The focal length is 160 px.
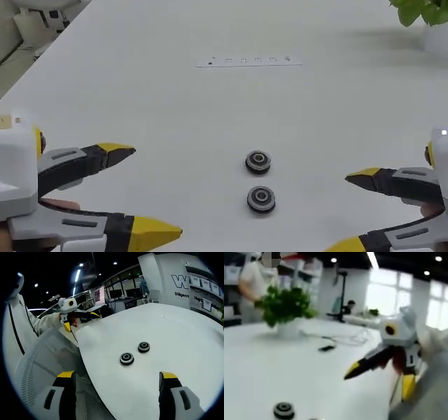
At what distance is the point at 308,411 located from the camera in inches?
12.70

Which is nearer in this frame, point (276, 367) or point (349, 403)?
point (349, 403)

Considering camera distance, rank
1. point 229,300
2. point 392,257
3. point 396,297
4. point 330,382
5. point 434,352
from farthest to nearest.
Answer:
point 396,297 > point 392,257 > point 229,300 > point 330,382 > point 434,352

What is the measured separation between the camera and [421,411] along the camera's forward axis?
287 millimetres

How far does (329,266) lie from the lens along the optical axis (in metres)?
5.358

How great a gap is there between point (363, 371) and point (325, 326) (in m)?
1.269

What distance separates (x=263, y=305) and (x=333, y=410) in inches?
27.92

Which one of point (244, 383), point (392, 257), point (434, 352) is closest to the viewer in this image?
point (434, 352)

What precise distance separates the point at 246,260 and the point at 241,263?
0.363 metres

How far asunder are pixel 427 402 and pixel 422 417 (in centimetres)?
3.6

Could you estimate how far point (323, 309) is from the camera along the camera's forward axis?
5419mm

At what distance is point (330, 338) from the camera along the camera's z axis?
1084 millimetres

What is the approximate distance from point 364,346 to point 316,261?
4318 mm

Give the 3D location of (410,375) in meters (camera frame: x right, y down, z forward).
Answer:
(0.147, 0.071, 0.289)

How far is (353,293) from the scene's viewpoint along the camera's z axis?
211.23 inches

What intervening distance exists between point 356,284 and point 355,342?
15.258 feet

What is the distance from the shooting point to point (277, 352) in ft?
2.158

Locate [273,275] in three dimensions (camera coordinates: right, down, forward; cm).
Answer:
(-66.6, -70.9, 165.7)

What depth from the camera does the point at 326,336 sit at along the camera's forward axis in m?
1.109

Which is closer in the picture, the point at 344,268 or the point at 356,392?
the point at 356,392

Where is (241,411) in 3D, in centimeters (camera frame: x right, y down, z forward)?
(-19.3, 15.3, 26.7)

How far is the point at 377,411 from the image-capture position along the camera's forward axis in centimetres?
35.9
